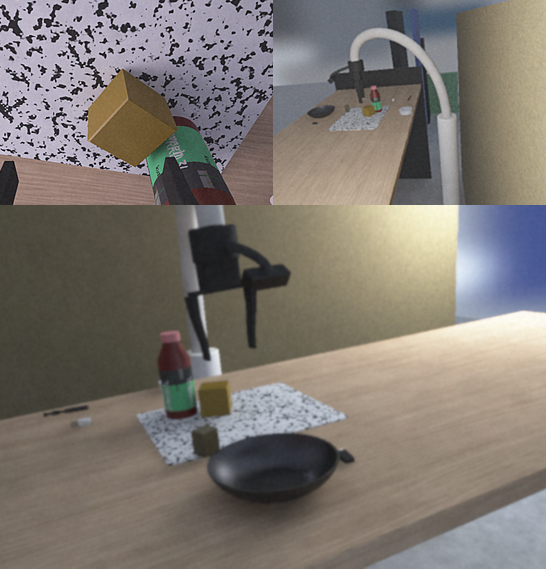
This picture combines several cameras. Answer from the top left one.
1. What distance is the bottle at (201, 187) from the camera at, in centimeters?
That's 19.2cm.
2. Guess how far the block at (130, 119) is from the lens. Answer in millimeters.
It's about 199mm away.
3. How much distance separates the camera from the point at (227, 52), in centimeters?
I'd estimate 23.6cm.
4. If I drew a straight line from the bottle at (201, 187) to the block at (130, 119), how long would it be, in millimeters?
65mm or so.
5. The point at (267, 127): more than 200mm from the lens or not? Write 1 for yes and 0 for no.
1
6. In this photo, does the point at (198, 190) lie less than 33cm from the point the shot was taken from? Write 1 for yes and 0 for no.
1
